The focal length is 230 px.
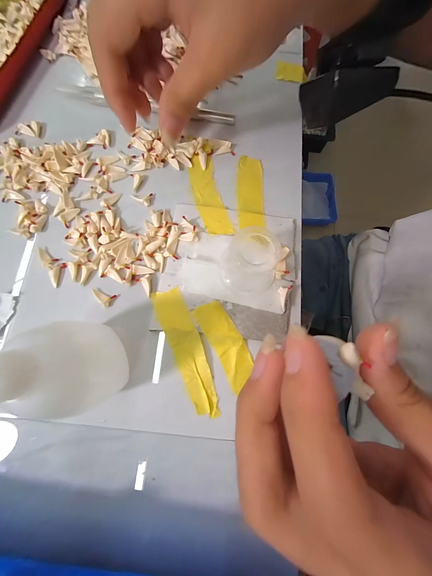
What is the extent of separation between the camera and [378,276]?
282 mm

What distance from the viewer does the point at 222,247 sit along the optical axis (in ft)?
0.521

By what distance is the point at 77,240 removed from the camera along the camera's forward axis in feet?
0.523

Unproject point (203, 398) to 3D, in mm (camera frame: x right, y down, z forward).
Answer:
(-8, 68, 141)

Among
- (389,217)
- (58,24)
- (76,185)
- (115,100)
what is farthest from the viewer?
(389,217)

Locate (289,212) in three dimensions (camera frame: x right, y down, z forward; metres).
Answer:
(0.056, -0.057, 0.173)

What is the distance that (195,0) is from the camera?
101mm

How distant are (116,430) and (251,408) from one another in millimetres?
104

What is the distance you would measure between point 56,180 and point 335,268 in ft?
1.124

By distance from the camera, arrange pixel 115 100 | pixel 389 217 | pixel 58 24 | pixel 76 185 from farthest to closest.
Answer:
pixel 389 217 → pixel 58 24 → pixel 76 185 → pixel 115 100

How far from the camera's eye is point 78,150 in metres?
0.180

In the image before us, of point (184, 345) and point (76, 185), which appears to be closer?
point (184, 345)

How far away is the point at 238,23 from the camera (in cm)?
10.7

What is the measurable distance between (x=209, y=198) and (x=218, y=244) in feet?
0.139

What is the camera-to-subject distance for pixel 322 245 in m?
0.378

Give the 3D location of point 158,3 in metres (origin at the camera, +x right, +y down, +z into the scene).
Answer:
(-0.026, -0.129, 0.103)

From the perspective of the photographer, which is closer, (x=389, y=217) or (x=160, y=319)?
(x=160, y=319)

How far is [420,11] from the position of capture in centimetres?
13.0

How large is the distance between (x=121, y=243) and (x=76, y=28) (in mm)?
219

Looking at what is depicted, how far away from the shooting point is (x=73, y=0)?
8.89 inches

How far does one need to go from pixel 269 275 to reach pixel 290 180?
8.3 cm

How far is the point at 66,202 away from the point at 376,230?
382 millimetres

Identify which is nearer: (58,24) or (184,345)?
(184,345)
